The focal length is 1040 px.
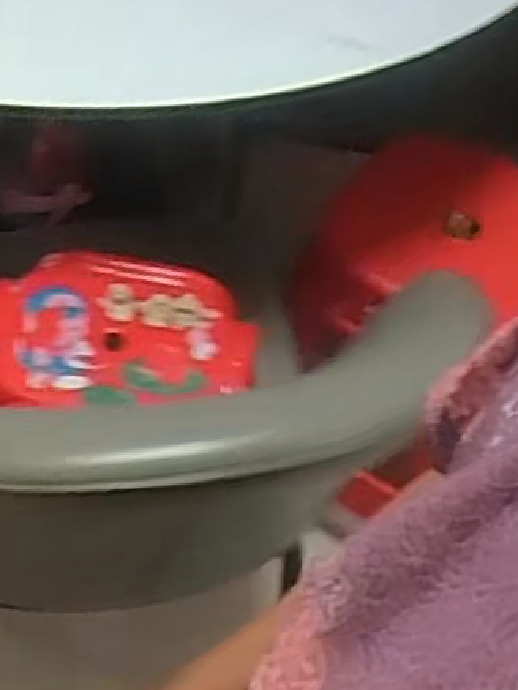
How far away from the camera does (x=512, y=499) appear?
0.827 ft

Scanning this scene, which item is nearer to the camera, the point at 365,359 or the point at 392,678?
the point at 392,678

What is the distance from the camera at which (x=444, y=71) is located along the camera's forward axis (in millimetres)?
1301

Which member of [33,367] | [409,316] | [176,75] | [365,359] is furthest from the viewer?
[176,75]

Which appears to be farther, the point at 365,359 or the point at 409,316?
the point at 409,316

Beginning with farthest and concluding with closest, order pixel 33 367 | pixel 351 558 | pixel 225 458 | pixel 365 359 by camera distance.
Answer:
1. pixel 33 367
2. pixel 365 359
3. pixel 225 458
4. pixel 351 558

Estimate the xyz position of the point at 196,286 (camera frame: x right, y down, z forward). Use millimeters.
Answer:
(-60, -55, 978)

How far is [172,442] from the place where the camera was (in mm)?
585

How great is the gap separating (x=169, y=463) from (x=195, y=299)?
407 millimetres

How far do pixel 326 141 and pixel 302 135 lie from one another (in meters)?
0.03

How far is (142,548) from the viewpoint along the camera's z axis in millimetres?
704

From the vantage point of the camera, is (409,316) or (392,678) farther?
(409,316)

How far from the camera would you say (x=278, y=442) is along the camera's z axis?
1.944 ft

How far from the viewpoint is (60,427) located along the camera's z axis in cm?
59.5

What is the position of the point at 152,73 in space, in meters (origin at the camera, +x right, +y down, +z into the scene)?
(-0.110, -0.279, 1.061)

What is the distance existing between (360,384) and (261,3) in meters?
0.58

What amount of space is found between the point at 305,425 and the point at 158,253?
77.9 cm

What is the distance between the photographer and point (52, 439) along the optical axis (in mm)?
585

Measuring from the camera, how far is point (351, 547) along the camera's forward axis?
11.46 inches

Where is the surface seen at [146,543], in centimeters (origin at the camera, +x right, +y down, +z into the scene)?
(-7.7, 13.5, 69.8)

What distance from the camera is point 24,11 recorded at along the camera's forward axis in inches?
37.28

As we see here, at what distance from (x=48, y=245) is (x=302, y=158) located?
365mm

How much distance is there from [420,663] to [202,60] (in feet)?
2.98
